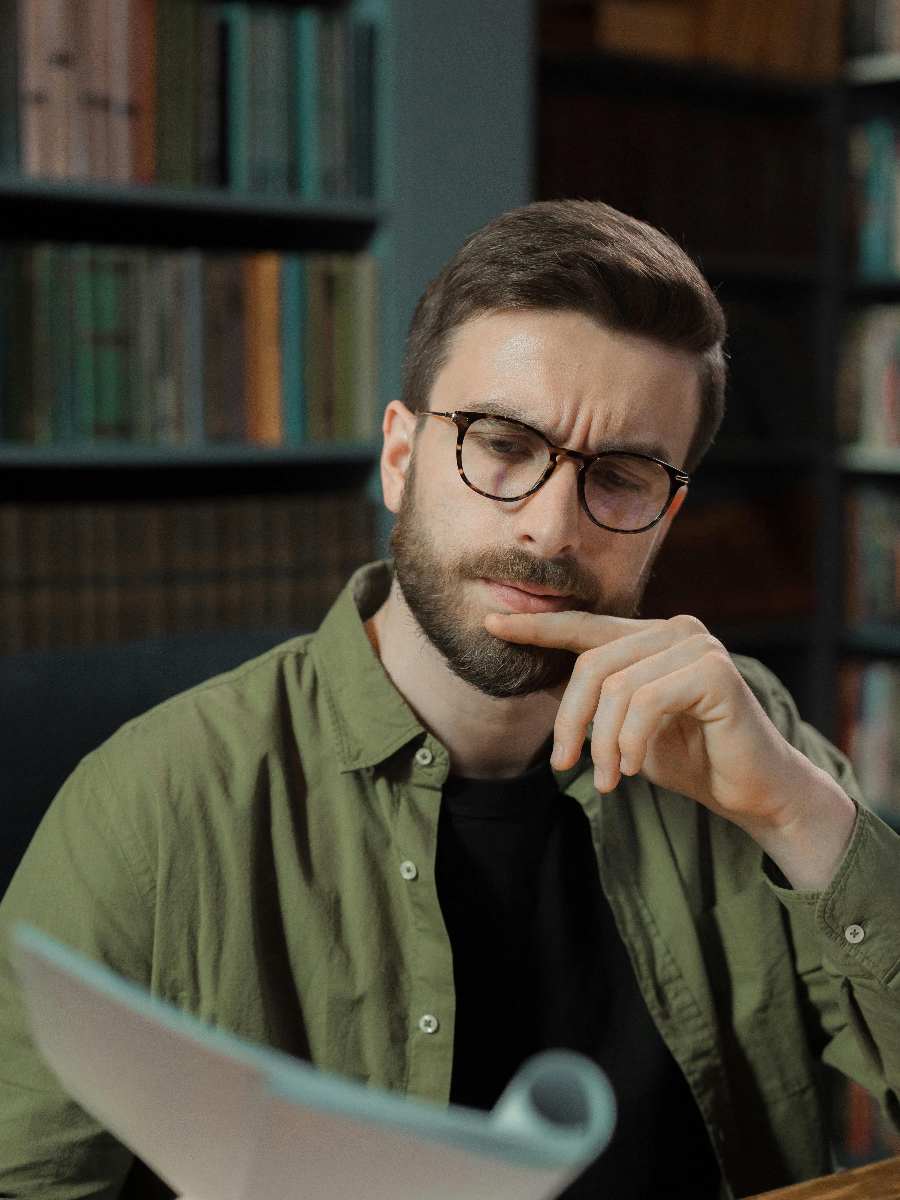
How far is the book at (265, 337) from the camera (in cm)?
241.0
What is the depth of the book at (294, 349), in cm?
242.8
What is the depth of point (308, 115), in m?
2.377
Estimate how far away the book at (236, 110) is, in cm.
233.2
